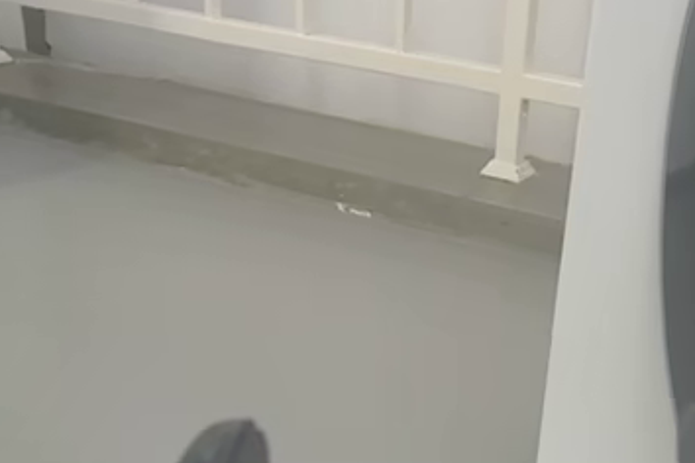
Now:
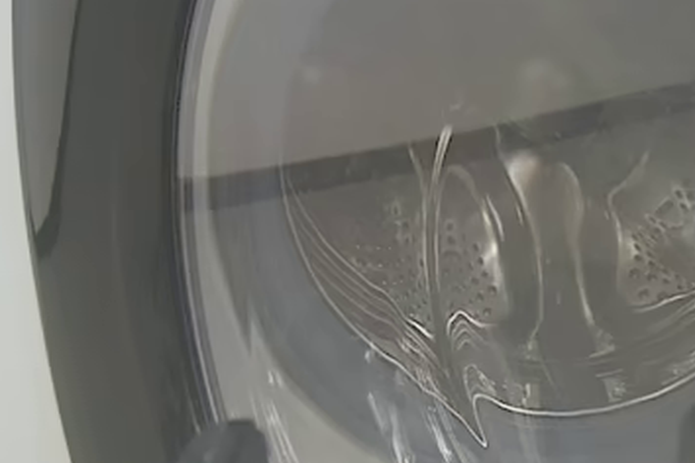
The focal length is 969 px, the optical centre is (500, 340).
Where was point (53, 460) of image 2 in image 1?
[629, 334]
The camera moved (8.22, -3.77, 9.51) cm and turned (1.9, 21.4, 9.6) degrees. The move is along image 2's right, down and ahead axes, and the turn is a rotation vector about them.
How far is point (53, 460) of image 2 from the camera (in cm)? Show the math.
Match in image 1: (629, 334)
Lens distortion: small
Corrected for the turn = (629, 334) rotated by (-1.9, -21.4, -9.6) degrees = (263, 376)
Parallax in x = 263 - 53 = 210 px
Pixels from centre = 263 - 500 = -237 px
Depth = (focal length * move right - pixels from centre * move ahead) / parallax = (969 * 8.22 - (-237) * 9.51) / 210 = (7965.18 - (-2253.87)) / 210 = 10219.05 / 210 = 48.7 cm
